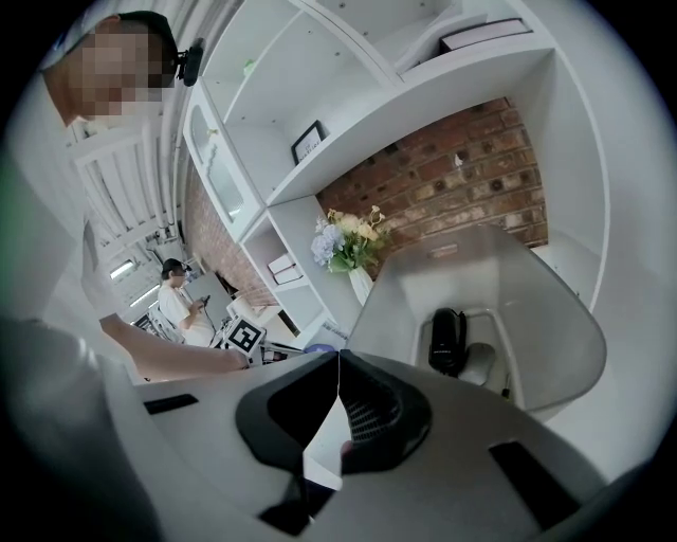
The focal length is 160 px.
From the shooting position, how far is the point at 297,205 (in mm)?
499

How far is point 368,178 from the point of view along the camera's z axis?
515mm

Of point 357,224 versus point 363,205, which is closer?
point 357,224

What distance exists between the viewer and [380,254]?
65.8 centimetres

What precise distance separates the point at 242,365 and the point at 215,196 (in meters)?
0.615

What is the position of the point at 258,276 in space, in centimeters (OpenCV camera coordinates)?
(-74.4, 3.0, 138.8)

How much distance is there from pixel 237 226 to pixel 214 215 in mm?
1203

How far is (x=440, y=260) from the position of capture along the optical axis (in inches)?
14.19

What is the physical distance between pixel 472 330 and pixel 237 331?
21.30 inches

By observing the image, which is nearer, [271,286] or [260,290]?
[271,286]

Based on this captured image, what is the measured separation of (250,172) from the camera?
384 mm

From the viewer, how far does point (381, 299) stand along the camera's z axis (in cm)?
29.2

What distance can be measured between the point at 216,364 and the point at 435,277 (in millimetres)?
555

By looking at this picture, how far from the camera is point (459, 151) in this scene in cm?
33.2

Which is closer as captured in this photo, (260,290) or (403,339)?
(403,339)

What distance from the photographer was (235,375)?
0.066 metres

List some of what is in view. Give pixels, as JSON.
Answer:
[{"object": "person", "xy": [182, 301]}, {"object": "box", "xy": [541, 319]}]

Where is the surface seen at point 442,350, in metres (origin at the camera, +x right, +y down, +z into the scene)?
(0.207, 0.155, 0.270)
